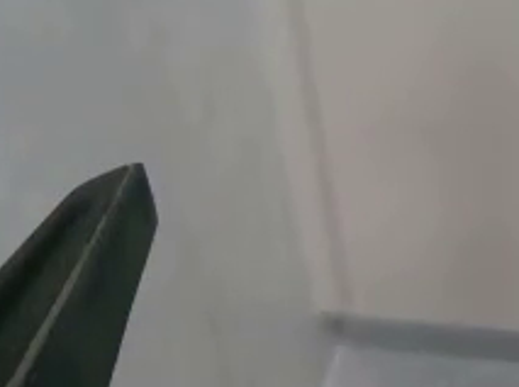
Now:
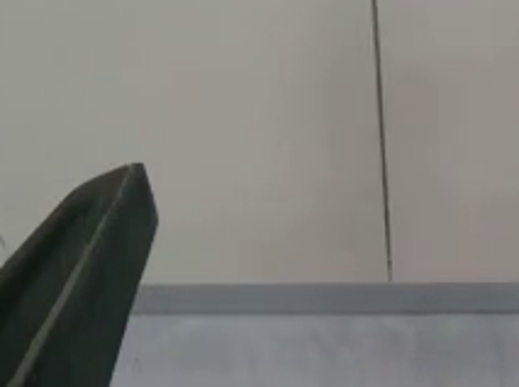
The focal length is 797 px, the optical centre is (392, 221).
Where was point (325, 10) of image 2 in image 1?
out of view
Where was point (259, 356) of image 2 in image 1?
out of view
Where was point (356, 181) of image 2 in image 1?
out of view
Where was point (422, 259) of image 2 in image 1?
out of view
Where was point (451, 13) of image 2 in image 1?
out of view
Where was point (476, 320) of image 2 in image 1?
out of view
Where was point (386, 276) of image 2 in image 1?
out of view
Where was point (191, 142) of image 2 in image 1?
out of view
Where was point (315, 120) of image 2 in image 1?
out of view
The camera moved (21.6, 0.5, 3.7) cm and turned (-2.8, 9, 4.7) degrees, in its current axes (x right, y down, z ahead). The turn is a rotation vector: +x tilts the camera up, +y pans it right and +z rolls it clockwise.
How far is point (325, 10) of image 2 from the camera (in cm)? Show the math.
Match in image 1: out of view, so can't triangulate
Depth ≈ 63.4 cm
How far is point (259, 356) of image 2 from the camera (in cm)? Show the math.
Match in image 1: out of view, so can't triangulate
Depth ≈ 91.3 cm
